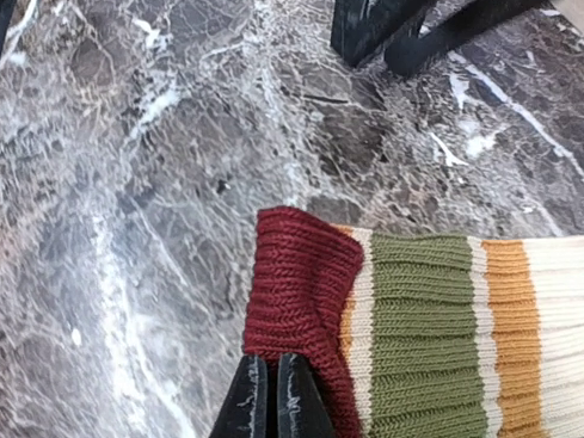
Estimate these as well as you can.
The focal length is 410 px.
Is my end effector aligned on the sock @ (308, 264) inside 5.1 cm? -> Yes.
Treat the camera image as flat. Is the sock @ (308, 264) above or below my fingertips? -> Above.
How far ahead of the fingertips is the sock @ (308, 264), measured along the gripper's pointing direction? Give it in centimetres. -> ~1.9 cm.
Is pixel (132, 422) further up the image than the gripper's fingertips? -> No.
